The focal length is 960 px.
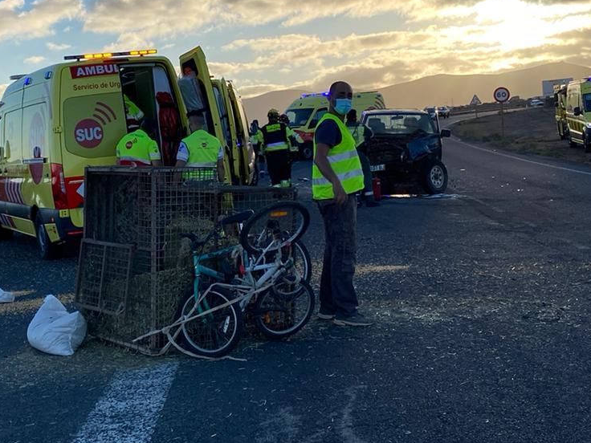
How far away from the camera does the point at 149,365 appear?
688cm

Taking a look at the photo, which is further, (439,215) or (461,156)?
(461,156)

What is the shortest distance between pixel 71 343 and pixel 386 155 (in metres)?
12.7

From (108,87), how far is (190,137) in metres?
3.09

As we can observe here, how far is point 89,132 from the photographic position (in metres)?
11.6

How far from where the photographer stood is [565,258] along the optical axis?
10925 millimetres

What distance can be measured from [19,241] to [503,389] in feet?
39.8

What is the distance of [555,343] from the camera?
22.9 ft

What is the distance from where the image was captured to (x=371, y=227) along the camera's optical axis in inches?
577

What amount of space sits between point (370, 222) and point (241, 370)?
29.2ft

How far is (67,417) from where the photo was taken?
568 centimetres

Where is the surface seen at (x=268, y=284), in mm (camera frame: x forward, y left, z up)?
(7196, 206, -466)

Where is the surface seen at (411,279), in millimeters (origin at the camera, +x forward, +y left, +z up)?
(9920, -1151, -580)

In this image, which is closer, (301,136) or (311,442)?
(311,442)

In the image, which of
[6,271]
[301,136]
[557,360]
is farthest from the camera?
[301,136]

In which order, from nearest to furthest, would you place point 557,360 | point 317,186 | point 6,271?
point 557,360
point 317,186
point 6,271

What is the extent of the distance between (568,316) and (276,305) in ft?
7.67

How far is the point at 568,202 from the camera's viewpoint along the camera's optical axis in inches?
674

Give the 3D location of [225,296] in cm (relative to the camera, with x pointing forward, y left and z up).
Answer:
(702, 52, -54)

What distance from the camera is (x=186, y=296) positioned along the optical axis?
23.4ft

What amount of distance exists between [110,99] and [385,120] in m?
9.30

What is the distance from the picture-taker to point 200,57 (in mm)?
11363

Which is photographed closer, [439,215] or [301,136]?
[439,215]
